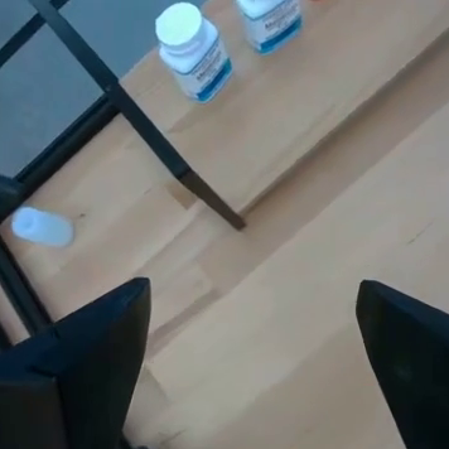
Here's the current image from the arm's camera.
After turning the image 90 degrees counterclockwise, is the white bottle @ 262,27 below or above the small whitish medicine bottle @ 193,54?
a. below
b. above
b
To bring the white bottle @ 262,27 into the middle of the view after focusing on the small whitish medicine bottle @ 193,54, should I tell the operator to pan right or left?
a. left
b. right
b
